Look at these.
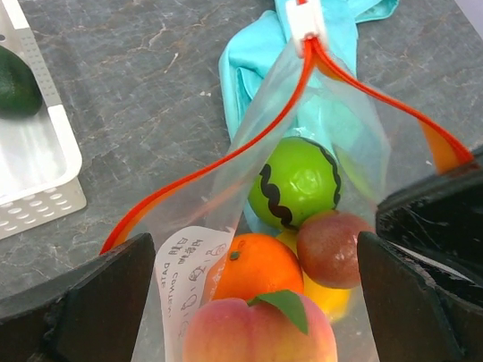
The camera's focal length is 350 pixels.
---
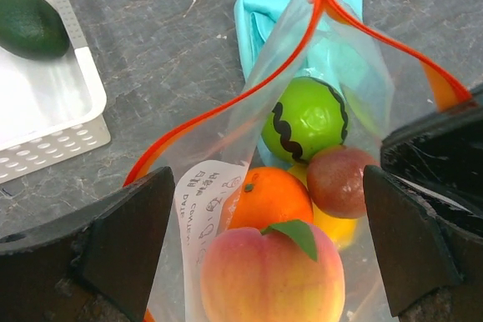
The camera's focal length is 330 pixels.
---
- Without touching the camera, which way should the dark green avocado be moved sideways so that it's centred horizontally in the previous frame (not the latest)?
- Right
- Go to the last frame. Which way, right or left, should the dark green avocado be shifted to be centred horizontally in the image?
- Right
